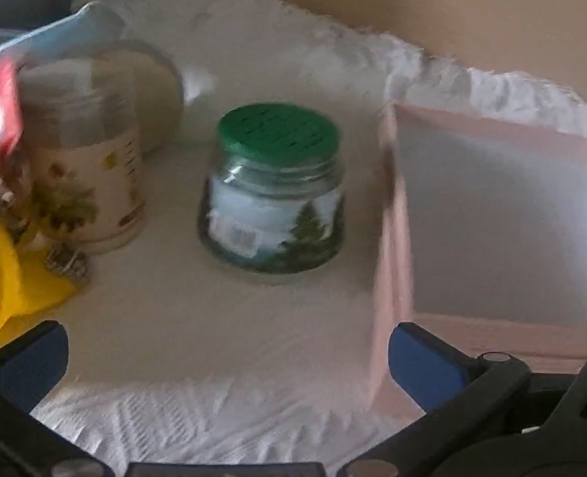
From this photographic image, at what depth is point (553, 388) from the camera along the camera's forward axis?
83 mm

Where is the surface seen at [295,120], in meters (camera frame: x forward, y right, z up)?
(0.262, 0.002, 0.062)

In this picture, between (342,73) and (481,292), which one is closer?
(481,292)

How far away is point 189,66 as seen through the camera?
0.368 meters

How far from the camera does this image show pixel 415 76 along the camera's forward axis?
0.375m

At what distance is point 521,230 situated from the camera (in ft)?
1.106

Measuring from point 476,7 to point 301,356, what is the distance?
0.302 m

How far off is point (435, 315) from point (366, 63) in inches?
10.01

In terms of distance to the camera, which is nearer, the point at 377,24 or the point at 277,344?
the point at 277,344

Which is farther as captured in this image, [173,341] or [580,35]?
[580,35]

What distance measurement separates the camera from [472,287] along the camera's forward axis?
29.3cm

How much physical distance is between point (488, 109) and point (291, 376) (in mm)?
272

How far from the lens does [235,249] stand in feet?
0.839

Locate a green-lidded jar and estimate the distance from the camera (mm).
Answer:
(271, 190), 239 mm

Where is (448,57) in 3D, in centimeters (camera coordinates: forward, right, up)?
(38.4, 13.3, 14.6)

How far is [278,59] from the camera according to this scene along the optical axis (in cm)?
36.7

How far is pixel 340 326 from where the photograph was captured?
0.846 feet

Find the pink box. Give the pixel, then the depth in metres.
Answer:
(554, 330), 0.178 metres

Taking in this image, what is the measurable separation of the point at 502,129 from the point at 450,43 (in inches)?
3.92
